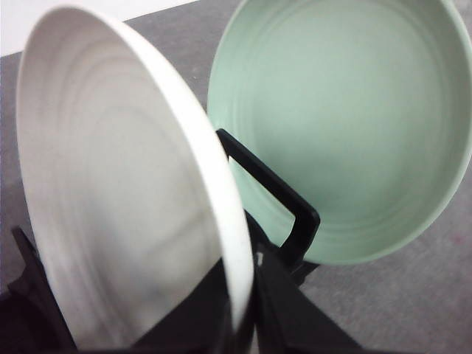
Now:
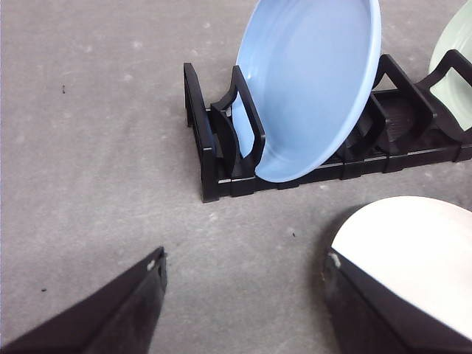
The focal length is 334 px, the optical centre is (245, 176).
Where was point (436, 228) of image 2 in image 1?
out of view
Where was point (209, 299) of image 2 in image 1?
out of view
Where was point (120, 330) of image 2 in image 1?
on the gripper
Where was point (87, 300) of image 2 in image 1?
on the gripper
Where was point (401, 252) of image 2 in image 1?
out of view
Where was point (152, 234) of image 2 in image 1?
out of view
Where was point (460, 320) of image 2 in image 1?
out of view
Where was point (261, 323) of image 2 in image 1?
out of view
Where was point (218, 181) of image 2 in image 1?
out of view
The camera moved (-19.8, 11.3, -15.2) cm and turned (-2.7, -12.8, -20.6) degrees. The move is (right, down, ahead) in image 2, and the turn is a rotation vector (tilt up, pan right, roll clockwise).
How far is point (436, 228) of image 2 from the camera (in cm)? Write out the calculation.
In image 1: out of view, so can't triangulate
Estimated depth ≈ 33.0 cm
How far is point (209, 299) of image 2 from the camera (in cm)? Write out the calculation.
In image 1: out of view, so can't triangulate
Estimated depth ≈ 28.1 cm
